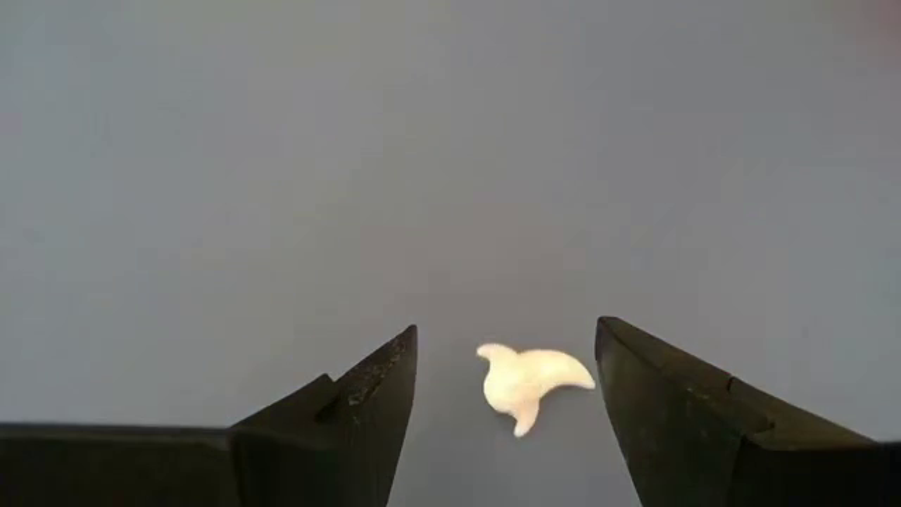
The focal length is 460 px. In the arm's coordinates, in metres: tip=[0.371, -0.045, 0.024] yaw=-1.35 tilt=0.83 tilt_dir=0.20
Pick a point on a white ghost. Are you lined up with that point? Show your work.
White ghost: pixel (531, 383)
Going straight down, the gripper lands at: (489, 362)
Gap right in the image ≈ 0.011 m
Gap up in the image ≈ -0.007 m
Image right, in the arm's axes = (cos(yaw), sin(yaw)) = (cos(-1.35), sin(-1.35)) = (0.219, -0.976)
Image up, in the arm's axes = (-sin(yaw), cos(yaw)) = (0.976, 0.219)
Move = gap right × image right + gap up × image up = 0.011 × (0.219, -0.976) + (-0.007) × (0.976, 0.219) = (-0.004, -0.012) m
Target = tip + move = (0.371, -0.045) + (-0.004, -0.012) = (0.367, -0.057) m
Length of the move = √((-0.004)² + (-0.012)²) = 0.013 m
Lined up (within 0.02 m)? 0.013 < 0.02, so yes
